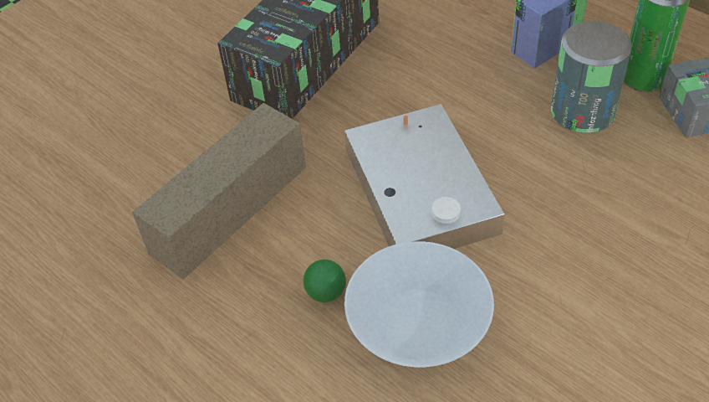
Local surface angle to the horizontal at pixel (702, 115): 90 degrees
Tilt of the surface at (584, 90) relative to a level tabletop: 90 degrees
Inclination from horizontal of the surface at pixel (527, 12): 89 degrees
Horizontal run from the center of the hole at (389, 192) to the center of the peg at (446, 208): 6.4 centimeters
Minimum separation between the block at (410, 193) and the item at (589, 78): 12.4 centimeters
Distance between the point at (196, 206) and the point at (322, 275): 14.5 centimeters
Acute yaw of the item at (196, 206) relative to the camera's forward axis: 43 degrees
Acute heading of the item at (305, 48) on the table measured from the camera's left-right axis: 58 degrees
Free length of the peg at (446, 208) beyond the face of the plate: 0.7 centimeters
